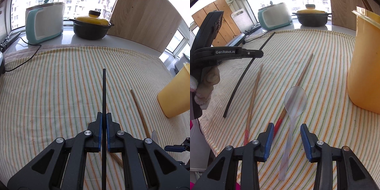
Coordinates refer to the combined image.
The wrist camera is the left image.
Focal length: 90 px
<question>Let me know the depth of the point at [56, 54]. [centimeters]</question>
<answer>About 22.3 cm from the camera.</answer>
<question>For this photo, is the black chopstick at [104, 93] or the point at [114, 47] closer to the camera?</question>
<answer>The black chopstick at [104, 93] is closer to the camera.</answer>
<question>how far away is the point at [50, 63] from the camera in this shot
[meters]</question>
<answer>Depth: 0.202 m.</answer>
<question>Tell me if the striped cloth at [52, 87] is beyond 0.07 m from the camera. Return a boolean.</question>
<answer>True</answer>
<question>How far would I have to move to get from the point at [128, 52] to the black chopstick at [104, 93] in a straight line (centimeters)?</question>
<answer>The distance is about 26.1 cm.</answer>
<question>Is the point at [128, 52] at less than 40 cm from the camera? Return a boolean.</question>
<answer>True</answer>
